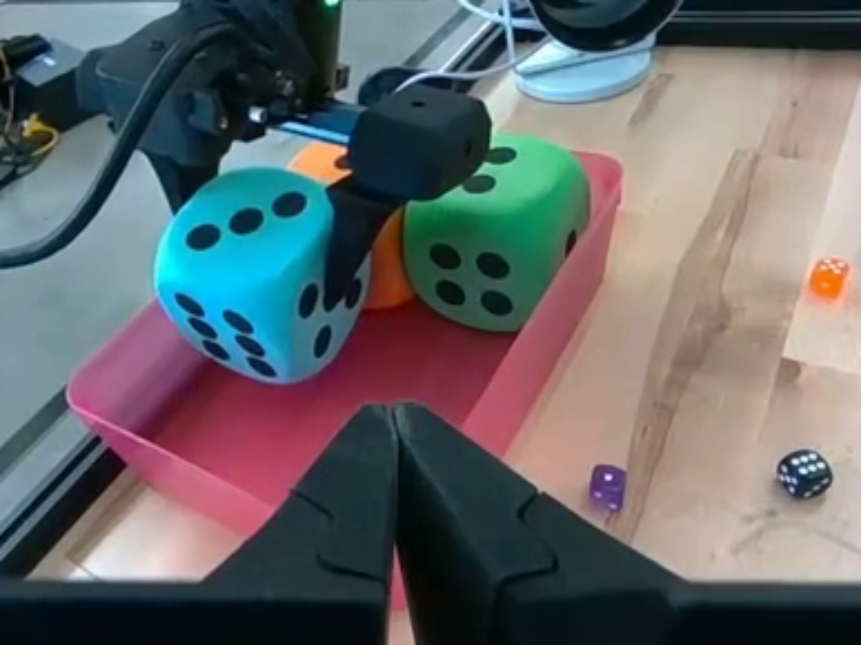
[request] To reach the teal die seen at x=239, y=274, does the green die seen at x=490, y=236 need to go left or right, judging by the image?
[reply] left
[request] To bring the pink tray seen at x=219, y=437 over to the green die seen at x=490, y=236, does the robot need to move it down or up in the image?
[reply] up
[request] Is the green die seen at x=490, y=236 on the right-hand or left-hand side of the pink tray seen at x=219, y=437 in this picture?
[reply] right
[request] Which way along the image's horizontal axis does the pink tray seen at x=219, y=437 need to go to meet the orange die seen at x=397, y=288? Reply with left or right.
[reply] right
